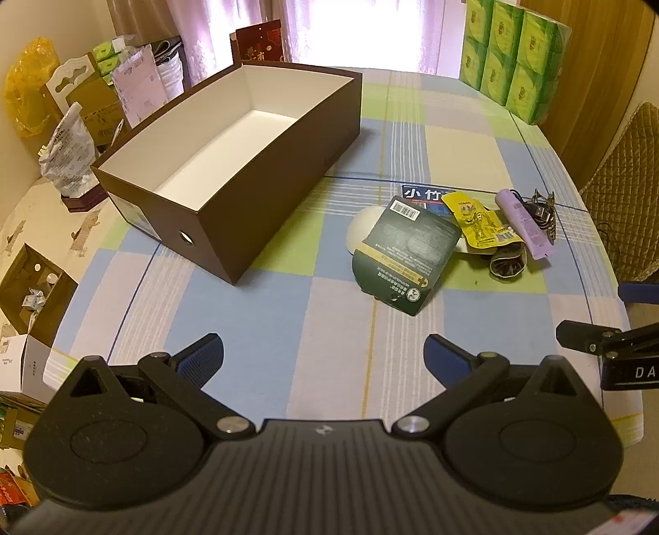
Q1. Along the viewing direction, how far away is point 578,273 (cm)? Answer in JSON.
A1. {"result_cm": 33.0}

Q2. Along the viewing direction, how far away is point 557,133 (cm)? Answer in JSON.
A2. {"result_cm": 73.4}

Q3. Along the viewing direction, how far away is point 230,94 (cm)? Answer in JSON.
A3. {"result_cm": 49.5}

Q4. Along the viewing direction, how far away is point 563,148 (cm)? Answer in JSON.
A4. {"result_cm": 77.0}

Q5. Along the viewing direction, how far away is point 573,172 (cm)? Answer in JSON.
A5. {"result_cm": 82.3}

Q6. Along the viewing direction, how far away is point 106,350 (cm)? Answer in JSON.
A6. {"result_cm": 29.0}

